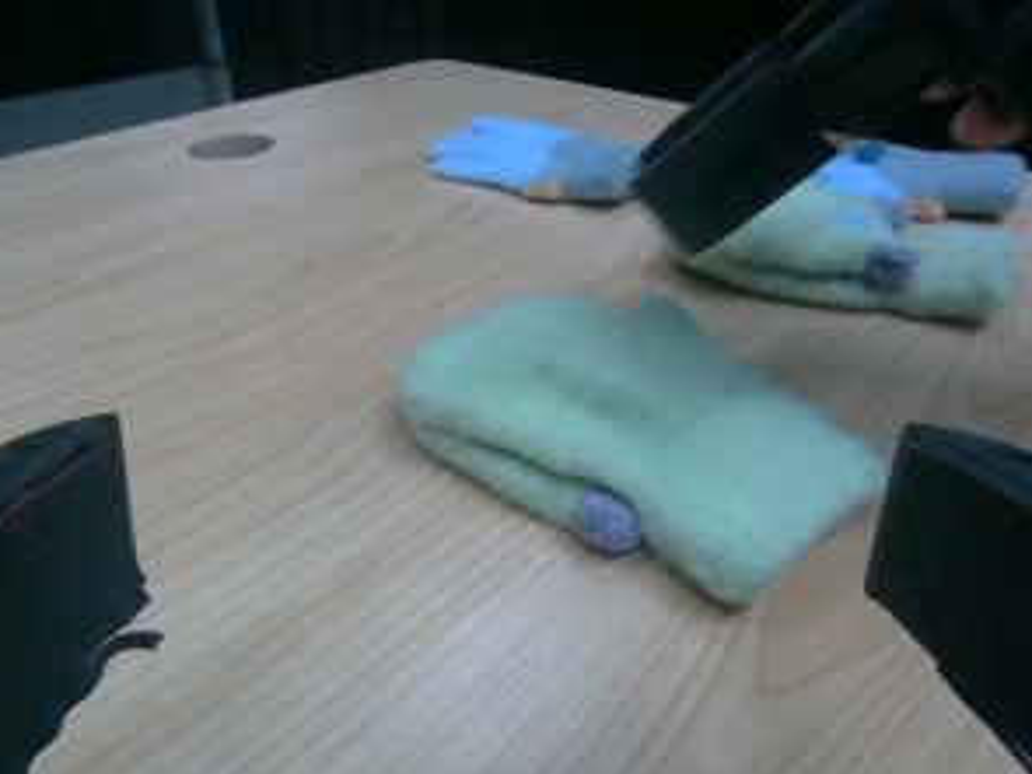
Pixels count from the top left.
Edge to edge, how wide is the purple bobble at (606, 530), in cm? 1.5 centimeters wide.
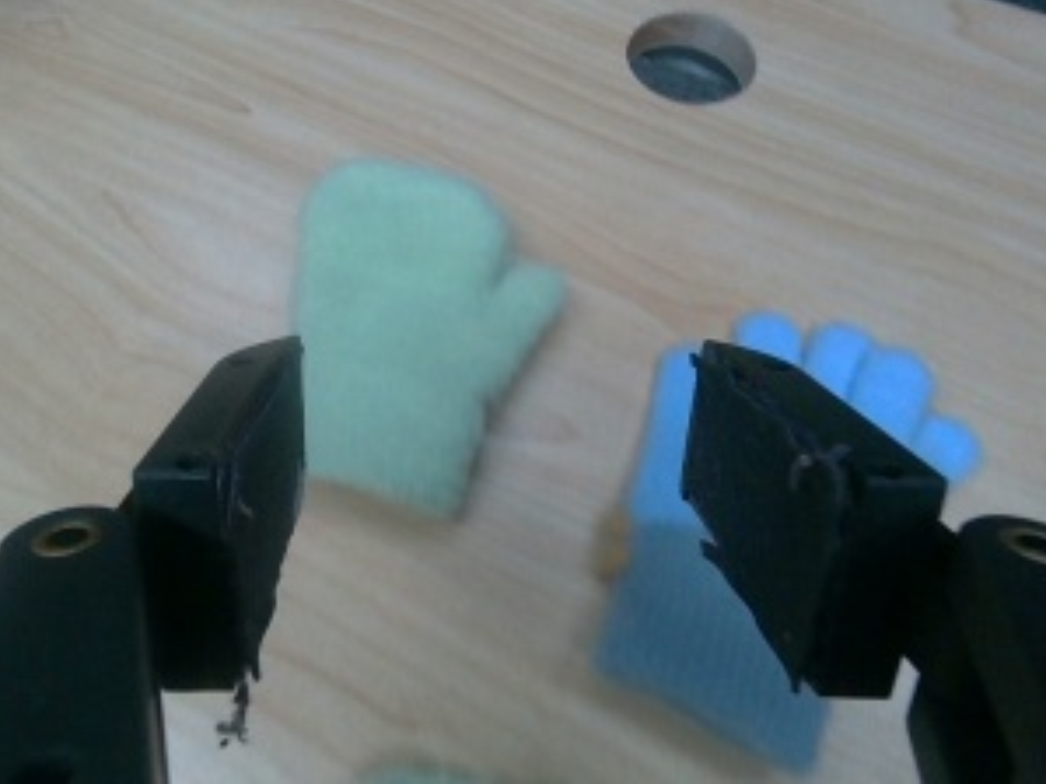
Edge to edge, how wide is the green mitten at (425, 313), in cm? 7.1 centimeters wide.
